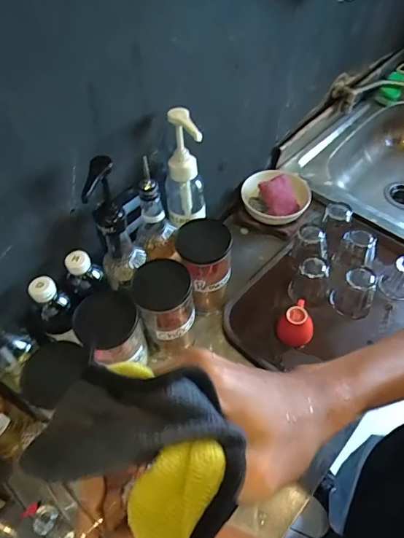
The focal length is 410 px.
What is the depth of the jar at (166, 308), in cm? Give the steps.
Opposite edges: (163, 258), (164, 348)
Physical size ~ 14.9 cm
Apparent size = sqrt((164 - 163)**2 + (348 - 258)**2) = 90 px
Depth = focal length * physical size / apparent size = 410 * 14.9 / 90 = 67.9 cm
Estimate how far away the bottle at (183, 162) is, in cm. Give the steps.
Opposite edges: (180, 107), (185, 223)
Physical size ~ 18.6 cm
Apparent size = sqrt((185 - 180)**2 + (223 - 107)**2) = 116 px
Depth = focal length * physical size / apparent size = 410 * 18.6 / 116 = 65.7 cm
